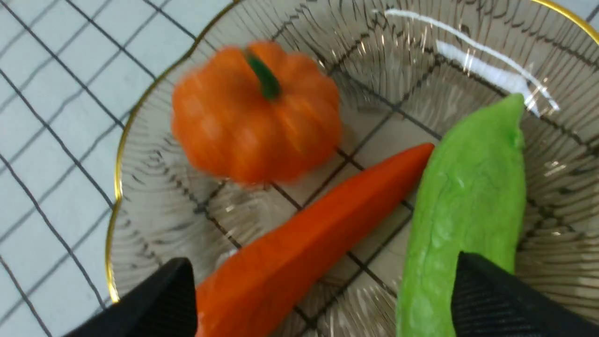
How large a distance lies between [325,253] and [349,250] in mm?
27

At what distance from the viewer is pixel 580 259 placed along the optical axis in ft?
0.587

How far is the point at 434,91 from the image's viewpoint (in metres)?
0.241

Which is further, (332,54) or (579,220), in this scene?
(332,54)

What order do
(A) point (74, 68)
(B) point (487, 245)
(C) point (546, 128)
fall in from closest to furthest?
(B) point (487, 245), (C) point (546, 128), (A) point (74, 68)

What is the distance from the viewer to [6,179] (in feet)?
1.047

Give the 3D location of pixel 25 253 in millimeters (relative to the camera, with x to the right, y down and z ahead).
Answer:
(-192, 52, 289)

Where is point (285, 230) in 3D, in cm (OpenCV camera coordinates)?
(-1.1, 2.6, 20.6)

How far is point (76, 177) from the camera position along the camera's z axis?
0.301 metres

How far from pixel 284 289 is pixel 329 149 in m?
0.072

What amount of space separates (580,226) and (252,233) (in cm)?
16.2

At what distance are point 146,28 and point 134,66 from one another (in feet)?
0.116

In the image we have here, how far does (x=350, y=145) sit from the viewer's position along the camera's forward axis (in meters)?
0.246

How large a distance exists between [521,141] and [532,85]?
0.163 ft

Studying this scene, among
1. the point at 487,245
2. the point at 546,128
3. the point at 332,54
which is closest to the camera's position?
the point at 487,245

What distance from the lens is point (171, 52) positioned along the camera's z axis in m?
0.319

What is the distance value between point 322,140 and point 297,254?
56 millimetres

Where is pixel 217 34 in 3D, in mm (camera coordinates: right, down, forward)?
(-54, -85, 256)

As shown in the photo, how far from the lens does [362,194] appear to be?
0.675 feet

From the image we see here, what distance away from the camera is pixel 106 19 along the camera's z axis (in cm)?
35.4

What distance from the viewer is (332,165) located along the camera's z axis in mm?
245

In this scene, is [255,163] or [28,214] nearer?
[255,163]

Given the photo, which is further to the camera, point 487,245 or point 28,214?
point 28,214
